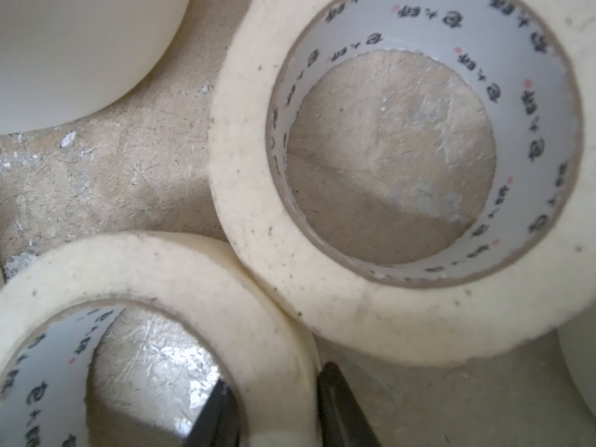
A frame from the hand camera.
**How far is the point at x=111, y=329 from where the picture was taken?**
12.6 cm.

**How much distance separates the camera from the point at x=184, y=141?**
12.5 cm.

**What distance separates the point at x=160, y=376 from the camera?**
12.5 cm.

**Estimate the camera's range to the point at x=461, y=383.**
11.8 cm.

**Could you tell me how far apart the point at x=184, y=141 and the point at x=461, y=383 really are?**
13.7 cm.

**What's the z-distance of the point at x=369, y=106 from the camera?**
12.0 cm.

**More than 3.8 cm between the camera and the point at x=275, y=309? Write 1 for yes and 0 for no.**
1

